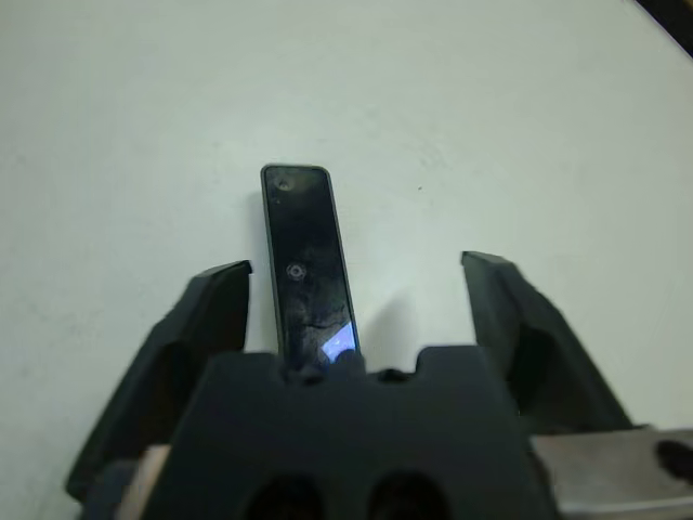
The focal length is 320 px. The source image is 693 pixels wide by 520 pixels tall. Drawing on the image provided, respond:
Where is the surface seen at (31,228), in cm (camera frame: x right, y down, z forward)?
(-11.4, -1.8, 11.0)

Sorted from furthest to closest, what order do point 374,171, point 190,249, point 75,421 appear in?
point 374,171 > point 190,249 > point 75,421

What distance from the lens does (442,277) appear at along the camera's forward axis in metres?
0.15

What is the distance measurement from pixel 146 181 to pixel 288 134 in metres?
0.07

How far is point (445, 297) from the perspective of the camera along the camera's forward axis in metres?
0.15

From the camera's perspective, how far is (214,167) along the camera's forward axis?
138mm

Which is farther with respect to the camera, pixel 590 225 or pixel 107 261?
pixel 590 225

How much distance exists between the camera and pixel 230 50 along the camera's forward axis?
160 millimetres

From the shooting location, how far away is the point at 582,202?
0.674 ft

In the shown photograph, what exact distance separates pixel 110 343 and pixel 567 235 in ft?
0.75

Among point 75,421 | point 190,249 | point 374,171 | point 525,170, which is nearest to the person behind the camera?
point 75,421

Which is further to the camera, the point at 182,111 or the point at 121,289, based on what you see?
the point at 182,111

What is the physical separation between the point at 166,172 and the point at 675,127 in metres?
0.42

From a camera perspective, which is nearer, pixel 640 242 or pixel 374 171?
pixel 374 171

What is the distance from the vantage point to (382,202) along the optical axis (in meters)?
0.16

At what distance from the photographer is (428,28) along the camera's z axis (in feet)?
0.71

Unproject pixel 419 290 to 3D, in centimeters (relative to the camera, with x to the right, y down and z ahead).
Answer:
(2.9, 0.6, 14.8)

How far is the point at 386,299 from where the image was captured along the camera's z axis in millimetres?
142

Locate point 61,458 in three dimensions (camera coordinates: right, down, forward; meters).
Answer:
(-0.089, 0.054, 0.094)

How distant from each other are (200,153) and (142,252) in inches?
1.96

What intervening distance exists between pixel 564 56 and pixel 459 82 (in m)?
0.14

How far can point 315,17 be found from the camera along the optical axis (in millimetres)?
187

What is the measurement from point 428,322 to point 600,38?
360 millimetres
